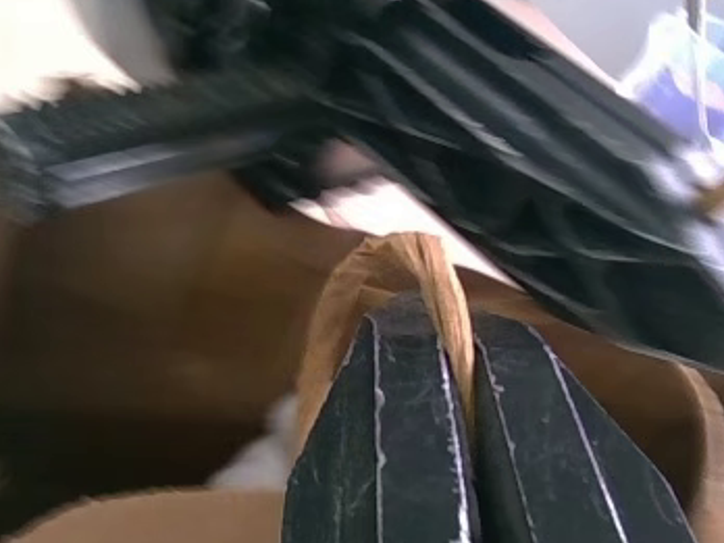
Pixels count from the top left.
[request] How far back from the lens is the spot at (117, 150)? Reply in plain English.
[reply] The range from the camera to the spot at (117, 150) is 11.4 centimetres.
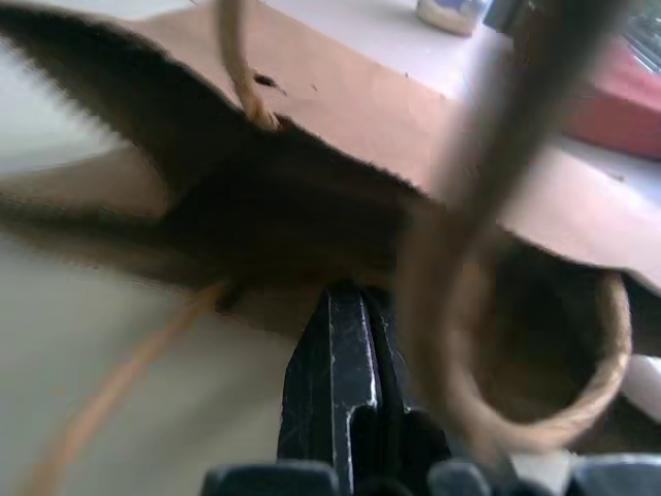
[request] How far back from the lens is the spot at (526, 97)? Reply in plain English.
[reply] The range from the camera to the spot at (526, 97) is 4.6 centimetres.
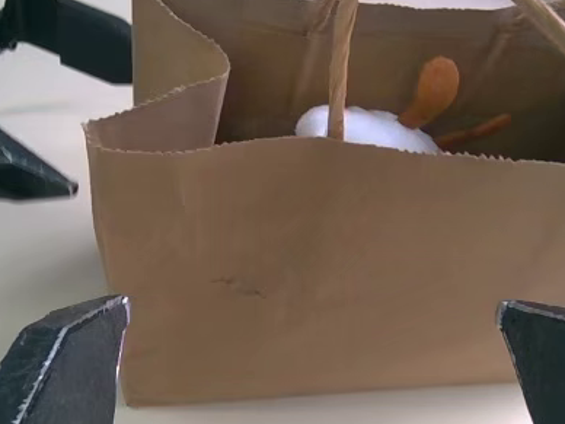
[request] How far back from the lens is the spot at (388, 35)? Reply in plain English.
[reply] The range from the camera to the spot at (388, 35) is 23.4 centimetres.
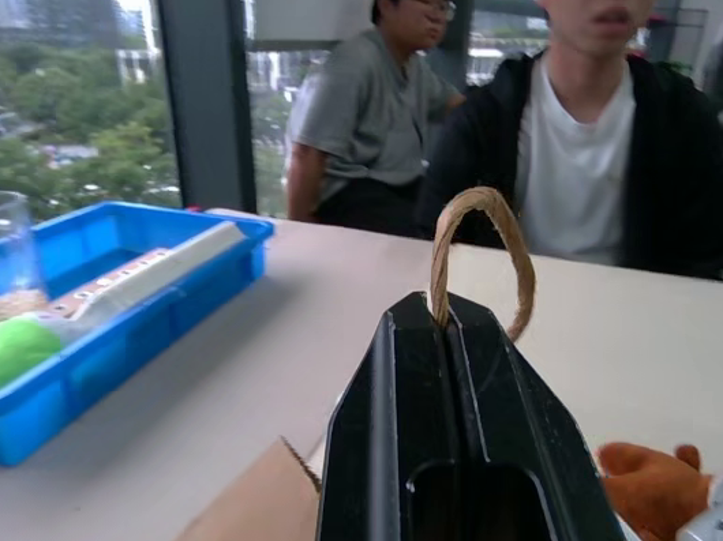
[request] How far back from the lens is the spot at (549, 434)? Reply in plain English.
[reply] The range from the camera to the spot at (549, 434) is 6.3 centimetres.
